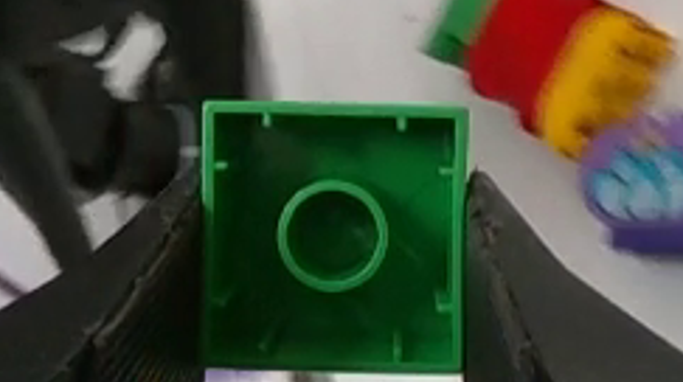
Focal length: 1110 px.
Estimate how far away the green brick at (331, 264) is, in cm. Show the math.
Actual span ≈ 3.2 cm
Endpoints: (329, 370), (335, 104)
Span in the image = √((335 - 329)² + (370 - 104)²) = 266 px
Depth = focal length · actual span / span in the image = 1110 · 3.2 / 266 = 13.4 cm
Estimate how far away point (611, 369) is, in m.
0.08
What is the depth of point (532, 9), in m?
0.47
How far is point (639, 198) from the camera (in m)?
0.41
